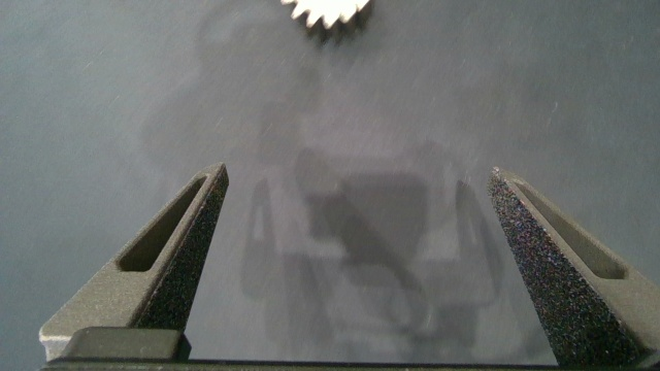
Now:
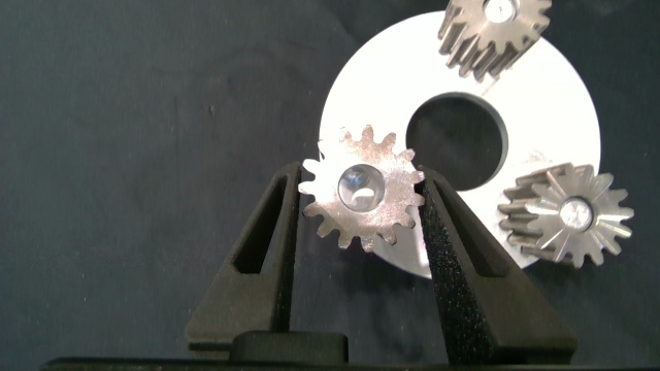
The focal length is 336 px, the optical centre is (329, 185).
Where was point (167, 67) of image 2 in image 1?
out of view
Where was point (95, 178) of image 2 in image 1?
out of view
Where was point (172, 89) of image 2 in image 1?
out of view
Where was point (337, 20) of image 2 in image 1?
out of view
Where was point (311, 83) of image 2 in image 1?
out of view
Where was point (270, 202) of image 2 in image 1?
on the gripper
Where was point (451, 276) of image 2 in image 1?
on the gripper
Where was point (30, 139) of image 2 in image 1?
out of view
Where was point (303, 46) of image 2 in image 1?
out of view
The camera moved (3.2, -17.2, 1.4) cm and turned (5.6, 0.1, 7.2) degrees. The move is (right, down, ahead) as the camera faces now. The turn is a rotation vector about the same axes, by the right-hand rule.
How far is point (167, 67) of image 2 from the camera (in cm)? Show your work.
Match in image 1: out of view, so can't triangulate
Depth by eye ≈ 19.0 cm
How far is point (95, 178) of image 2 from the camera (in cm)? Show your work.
Match in image 1: out of view, so can't triangulate
Depth by eye ≈ 18.6 cm
